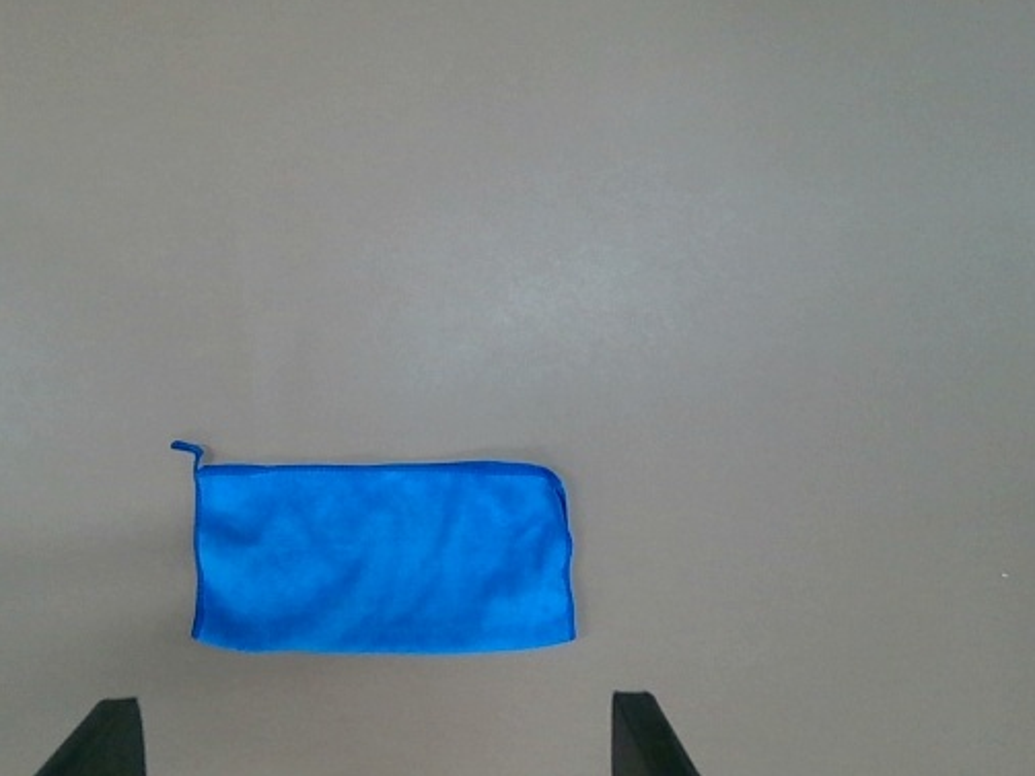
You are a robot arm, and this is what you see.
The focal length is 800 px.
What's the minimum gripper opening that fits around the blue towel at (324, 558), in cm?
Best guess: 14.6cm.
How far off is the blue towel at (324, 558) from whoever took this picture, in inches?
About 24.4in from the camera.
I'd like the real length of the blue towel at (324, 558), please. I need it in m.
I'd say 0.291m.
